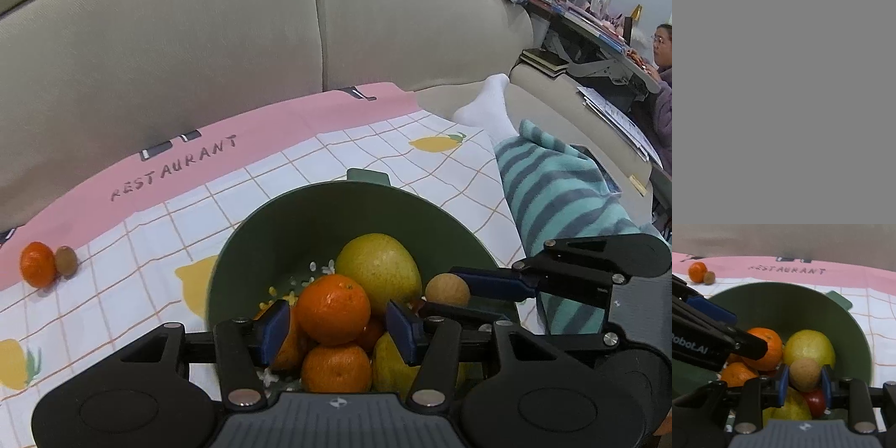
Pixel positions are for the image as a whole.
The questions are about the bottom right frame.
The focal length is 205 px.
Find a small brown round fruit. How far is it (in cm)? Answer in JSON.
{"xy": [804, 374], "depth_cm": 13.6}
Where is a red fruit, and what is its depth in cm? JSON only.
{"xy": [815, 400], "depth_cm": 19.6}
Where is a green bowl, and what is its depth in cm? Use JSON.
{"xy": [781, 301], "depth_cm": 25.1}
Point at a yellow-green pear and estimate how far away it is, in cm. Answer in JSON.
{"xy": [808, 346], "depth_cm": 20.4}
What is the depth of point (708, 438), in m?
0.05
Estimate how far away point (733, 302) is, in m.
0.23
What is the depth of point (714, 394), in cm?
7.7
